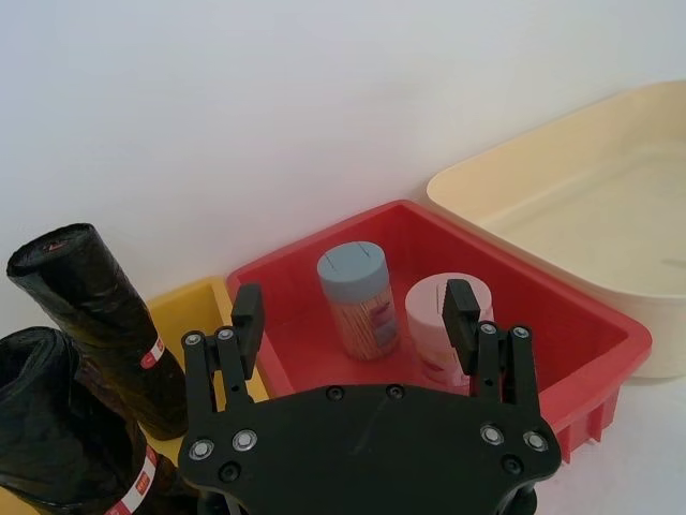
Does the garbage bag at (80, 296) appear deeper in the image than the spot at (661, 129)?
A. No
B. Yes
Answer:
A. No
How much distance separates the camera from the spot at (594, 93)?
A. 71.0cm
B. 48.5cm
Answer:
B. 48.5cm
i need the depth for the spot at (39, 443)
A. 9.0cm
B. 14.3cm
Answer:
B. 14.3cm
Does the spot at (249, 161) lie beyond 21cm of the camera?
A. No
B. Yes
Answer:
B. Yes
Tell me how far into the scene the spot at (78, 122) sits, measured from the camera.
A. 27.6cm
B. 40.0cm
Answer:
A. 27.6cm
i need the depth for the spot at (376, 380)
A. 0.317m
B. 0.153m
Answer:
A. 0.317m
